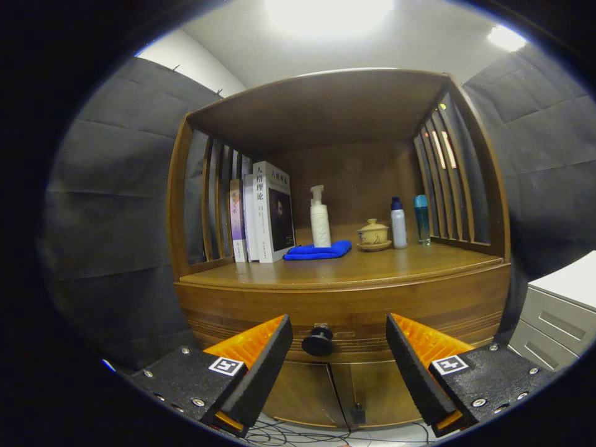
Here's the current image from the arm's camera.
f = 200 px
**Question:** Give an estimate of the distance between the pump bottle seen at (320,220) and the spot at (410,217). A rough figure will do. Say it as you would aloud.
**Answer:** twenty-six centimetres

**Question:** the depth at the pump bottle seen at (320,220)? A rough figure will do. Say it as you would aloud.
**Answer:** forty-nine centimetres

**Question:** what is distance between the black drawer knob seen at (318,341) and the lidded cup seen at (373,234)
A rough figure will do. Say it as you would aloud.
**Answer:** thirty-one centimetres

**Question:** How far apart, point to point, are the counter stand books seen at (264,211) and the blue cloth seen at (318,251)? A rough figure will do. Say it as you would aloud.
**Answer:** sixteen centimetres

